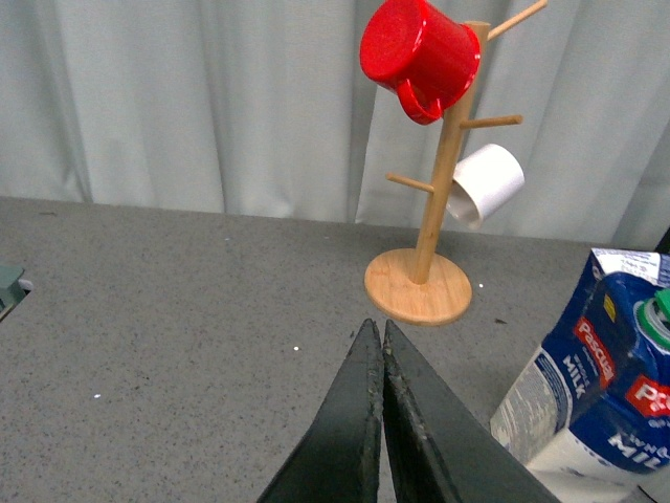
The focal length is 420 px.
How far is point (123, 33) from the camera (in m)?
0.49
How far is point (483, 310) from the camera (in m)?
0.50
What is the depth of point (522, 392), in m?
0.33
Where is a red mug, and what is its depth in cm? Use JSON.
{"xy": [420, 55], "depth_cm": 29.8}
